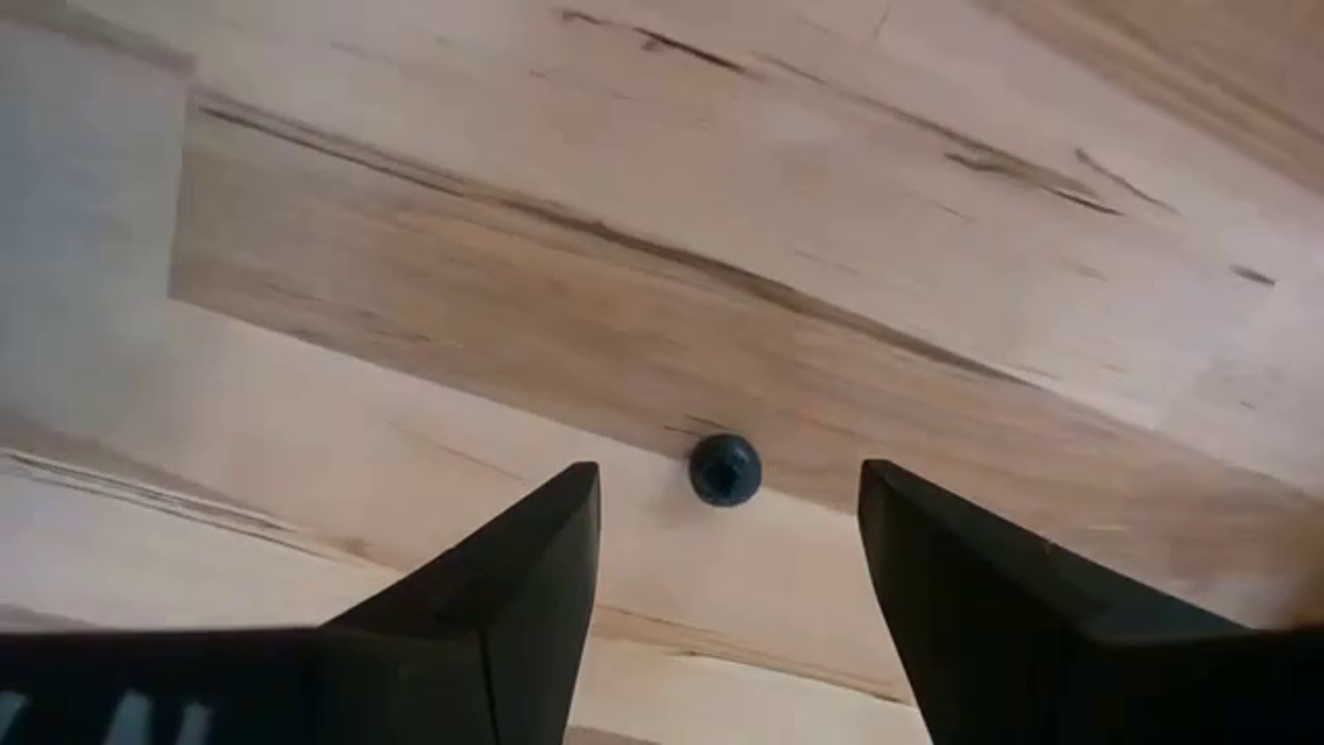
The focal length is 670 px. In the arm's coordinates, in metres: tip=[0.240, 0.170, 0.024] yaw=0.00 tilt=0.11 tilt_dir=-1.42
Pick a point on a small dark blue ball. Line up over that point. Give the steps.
Small dark blue ball: at (725, 472)
Going straight down, the gripper lands at: (722, 383)
Offset right in the image ≈ 0.001 m
Offset up in the image ≈ -0.017 m
Image right, in the arm's axes = (cos(yaw), sin(yaw)) = (cos(0.00), sin(0.00)) = (1.000, 0.000)
Image up, in the arm's axes = (-sin(yaw), cos(yaw)) = (0.000, 1.000)
Move = offset right · image right + offset up · image up = 0.001 · (1.000, 0.000) + (-0.017) · (0.000, 1.000) = (0.001, -0.017) m
Target = tip + move = (0.240, 0.170) + (0.001, -0.017) = (0.241, 0.153) m
Length of the move = √(0.001² + (-0.017)²) = 0.017 m
Already lined up (within 0.02 m)? 0.017 < 0.02, so yes
